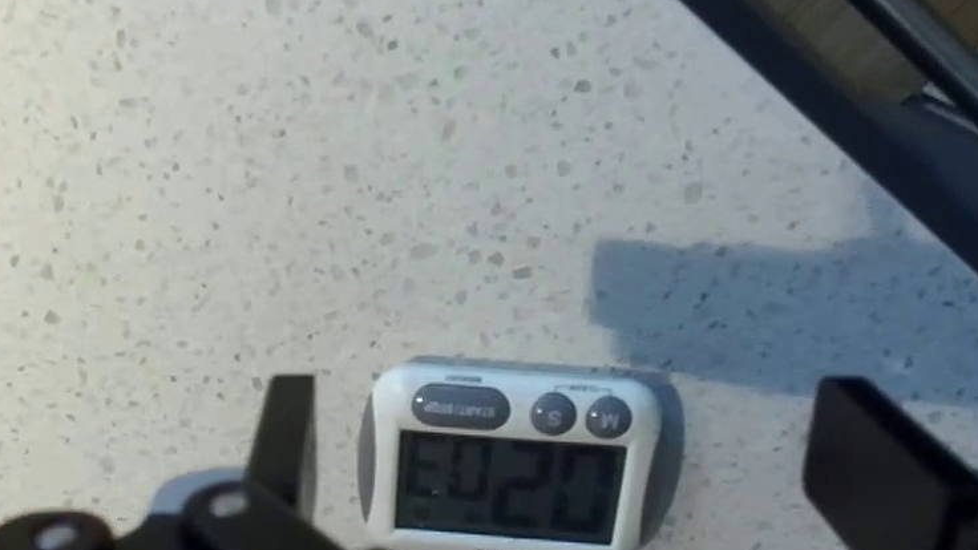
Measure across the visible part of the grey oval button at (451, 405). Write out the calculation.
True size ≈ 2.7 cm
Edge pixels: (412, 402), (510, 410)
Apparent size = √((510 − 412)² + (410 − 402)²) = 98 px
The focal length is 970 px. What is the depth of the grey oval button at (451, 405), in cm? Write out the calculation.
Distance from the camera = focal length × true size / apparent size = 970 × 2.7 / 98 = 26.7 cm
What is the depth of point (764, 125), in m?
0.250
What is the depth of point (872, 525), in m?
0.142
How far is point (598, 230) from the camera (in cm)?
26.4
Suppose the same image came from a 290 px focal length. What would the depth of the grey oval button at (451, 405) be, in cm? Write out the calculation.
Distance from the camera = focal length × true size / apparent size = 290 × 2.7 / 98 = 8.0 cm
